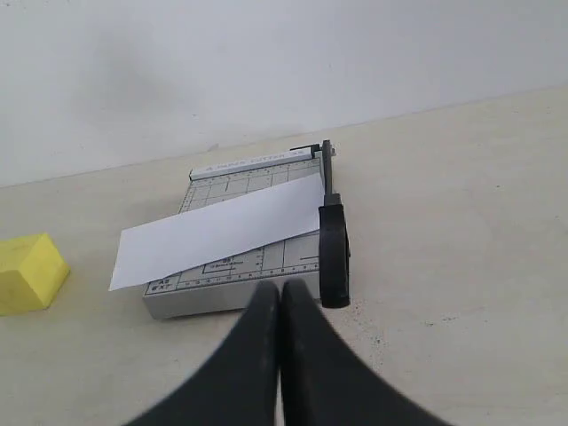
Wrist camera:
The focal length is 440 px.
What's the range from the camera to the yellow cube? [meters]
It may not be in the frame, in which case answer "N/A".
0.468
